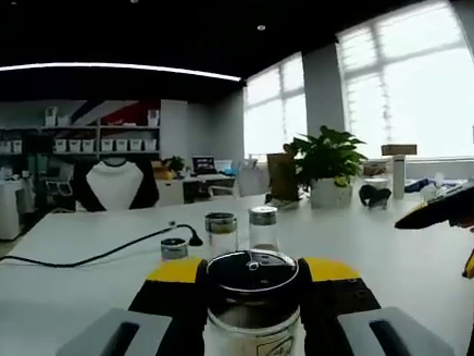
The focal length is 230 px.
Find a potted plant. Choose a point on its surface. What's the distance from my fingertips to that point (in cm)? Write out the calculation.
Where the fingertips would meet: at (250, 247), depth ≈ 12.4 cm
Potted plant: at (328, 160), depth ≈ 96.2 cm
Forward = object depth − fingertip depth = 96.2 − 12.4 = 83.8 cm
Right of the fingertips ≈ 32.3 cm
Down from the fingertips ≈ -4.4 cm
Straight-line distance = √(forward² + right² + down²) = √(83.8² + 32.3² + (-4.4)²) = 89.9 cm
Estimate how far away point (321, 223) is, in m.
0.716
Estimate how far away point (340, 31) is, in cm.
256.5
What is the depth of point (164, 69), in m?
3.404
